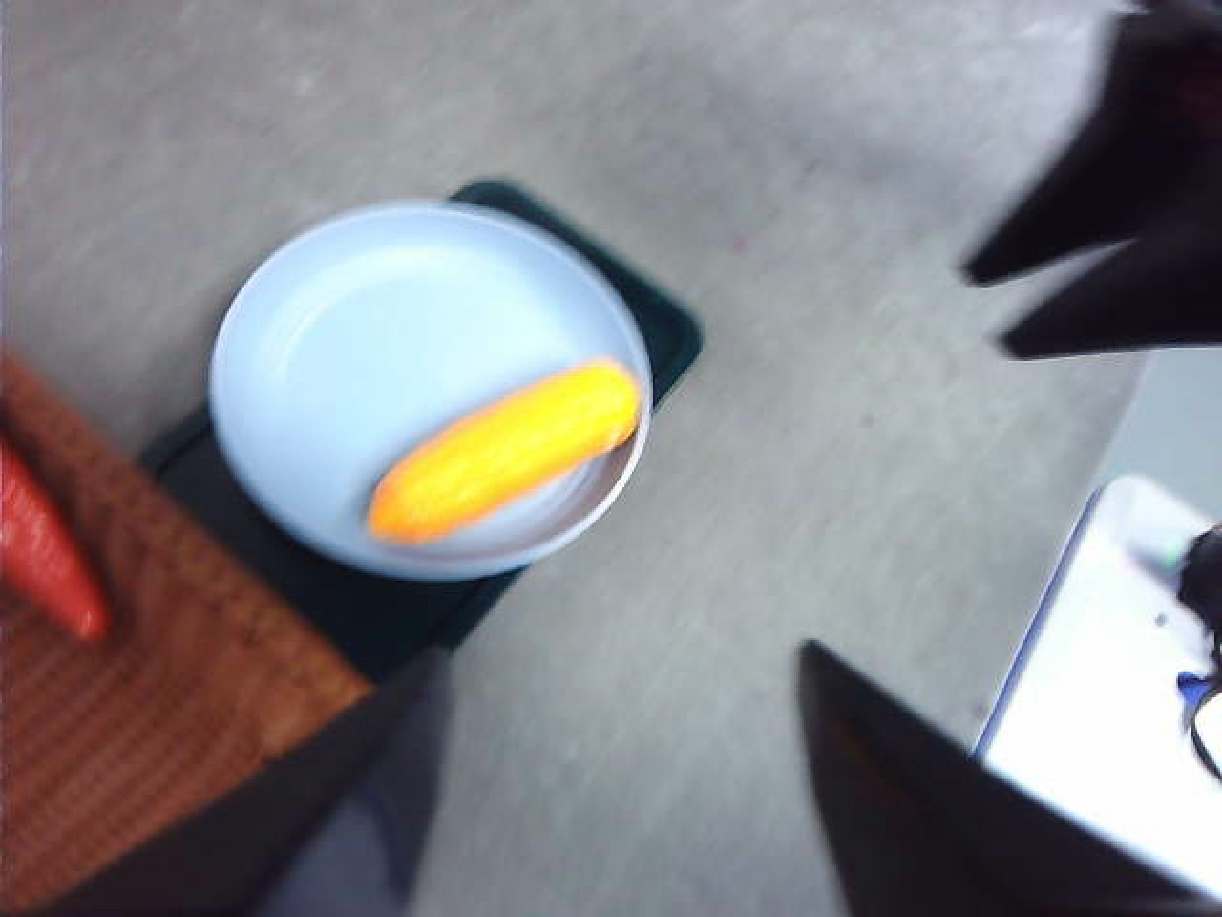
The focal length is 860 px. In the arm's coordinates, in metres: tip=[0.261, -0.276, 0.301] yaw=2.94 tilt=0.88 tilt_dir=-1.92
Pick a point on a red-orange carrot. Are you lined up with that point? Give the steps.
Red-orange carrot: at (42, 545)
Where the gripper would land if lowered vertically: (520, 851)
Gap right in the picture ~ -0.190 m
Gap up in the picture ~ 0.102 m
Picture right, in the arm's axes = (cos(yaw), sin(yaw)) = (cos(2.94), sin(2.94)) = (-0.980, 0.200)
Picture up, in the arm's axes = (-sin(yaw), cos(yaw)) = (-0.200, -0.980)
Move = gap right * picture right + gap up * picture up = -0.190 * (-0.980, 0.200) + 0.102 * (-0.200, -0.980) = (0.166, -0.138) m
Goal = tip + move = (0.261, -0.276) + (0.166, -0.138) = (0.427, -0.414) m
Distance to move = sqrt(0.166**2 + (-0.138)**2) = 0.216 m
Lined up (within 0.02 m)? 0.216 >= 0.02, so no
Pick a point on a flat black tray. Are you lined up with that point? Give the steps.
Flat black tray: at (659, 325)
Where the gripper would land if lowered vertically: (520, 851)
Gap right in the picture ~ 0.064 m
Gap up in the picture ~ 0.271 m
Picture right, in the arm's axes = (cos(yaw), sin(yaw)) = (cos(2.94), sin(2.94)) = (-0.980, 0.200)
Picture up, in the arm's axes = (-sin(yaw), cos(yaw)) = (-0.200, -0.980)
Move = gap right * picture right + gap up * picture up = 0.064 * (-0.980, 0.200) + 0.271 * (-0.200, -0.980) = (-0.117, -0.253) m
Goal = tip + move = (0.261, -0.276) + (-0.117, -0.253) = (0.144, -0.529) m
Distance to move = sqrt((-0.117)**2 + (-0.253)**2) = 0.279 m
Lined up (within 0.02 m)? 0.279 >= 0.02, so no
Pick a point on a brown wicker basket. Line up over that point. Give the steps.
Brown wicker basket: at (115, 747)
Where the gripper would land if lowered vertically: (520, 851)
Gap right in the picture ~ -0.159 m
Gap up in the picture ~ 0.034 m
Picture right, in the arm's axes = (cos(yaw), sin(yaw)) = (cos(2.94), sin(2.94)) = (-0.980, 0.200)
Picture up, in the arm's axes = (-sin(yaw), cos(yaw)) = (-0.200, -0.980)
Move = gap right * picture right + gap up * picture up = -0.159 * (-0.980, 0.200) + 0.034 * (-0.200, -0.980) = (0.149, -0.065) m
Goal = tip + move = (0.261, -0.276) + (0.149, -0.065) = (0.410, -0.341) m
Distance to move = sqrt(0.149**2 + (-0.065)**2) = 0.163 m
Lined up to begin with (within 0.02 m)? 0.163 >= 0.02, so no
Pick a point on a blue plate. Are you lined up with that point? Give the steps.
Blue plate: at (365, 325)
Where the gripper would land if lowered vertically: (520, 851)
Gap right in the picture ~ -0.094 m
Gap up in the picture ~ 0.248 m
Picture right, in the arm's axes = (cos(yaw), sin(yaw)) = (cos(2.94), sin(2.94)) = (-0.980, 0.200)
Picture up, in the arm's axes = (-sin(yaw), cos(yaw)) = (-0.200, -0.980)
Move = gap right * picture right + gap up * picture up = -0.094 * (-0.980, 0.200) + 0.248 * (-0.200, -0.980) = (0.043, -0.262) m
Goal = tip + move = (0.261, -0.276) + (0.043, -0.262) = (0.304, -0.538) m
Distance to move = sqrt(0.043**2 + (-0.262)**2) = 0.266 m
Lined up (within 0.02 m)? 0.266 >= 0.02, so no
